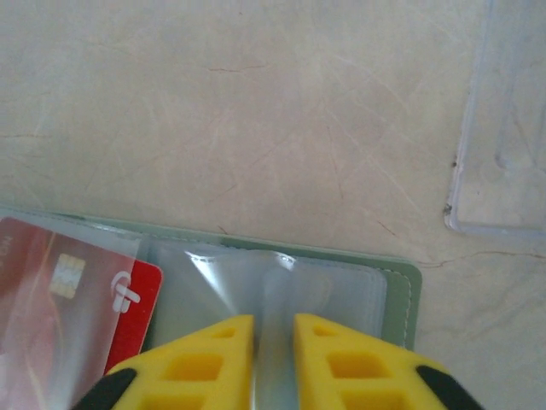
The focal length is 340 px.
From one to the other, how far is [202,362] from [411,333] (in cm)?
6.1

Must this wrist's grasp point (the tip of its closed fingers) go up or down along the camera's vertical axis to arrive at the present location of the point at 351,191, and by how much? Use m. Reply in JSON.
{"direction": "up", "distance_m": 0.039}

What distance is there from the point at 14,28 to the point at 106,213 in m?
0.07

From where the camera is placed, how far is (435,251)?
0.319 feet

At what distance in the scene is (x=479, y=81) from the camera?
3.87 inches

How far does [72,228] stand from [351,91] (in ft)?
0.30

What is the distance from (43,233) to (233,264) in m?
0.06

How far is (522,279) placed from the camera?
0.10 metres

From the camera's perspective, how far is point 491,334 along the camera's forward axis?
9.5 cm

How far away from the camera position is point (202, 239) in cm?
10.3

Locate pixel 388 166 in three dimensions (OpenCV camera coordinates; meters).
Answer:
(0.036, -0.012, 0.099)

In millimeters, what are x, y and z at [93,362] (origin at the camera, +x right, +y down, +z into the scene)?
(-47, 42, 89)

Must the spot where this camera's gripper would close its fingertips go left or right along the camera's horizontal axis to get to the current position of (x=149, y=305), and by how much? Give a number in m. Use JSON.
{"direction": "left", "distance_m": 0.033}

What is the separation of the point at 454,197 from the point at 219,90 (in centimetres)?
7.8

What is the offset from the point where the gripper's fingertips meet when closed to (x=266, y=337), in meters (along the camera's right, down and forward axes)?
(-0.002, 0.002, 0.003)

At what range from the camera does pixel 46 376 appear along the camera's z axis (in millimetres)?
91

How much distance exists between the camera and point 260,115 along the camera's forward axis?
0.10 metres

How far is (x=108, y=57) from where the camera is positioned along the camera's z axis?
0.11m

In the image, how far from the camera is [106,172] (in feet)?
0.35

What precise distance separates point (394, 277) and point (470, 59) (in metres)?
0.07

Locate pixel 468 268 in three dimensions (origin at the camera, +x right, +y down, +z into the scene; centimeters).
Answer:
(5.8, 1.8, 9.6)

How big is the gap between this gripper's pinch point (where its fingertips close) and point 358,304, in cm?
2.6
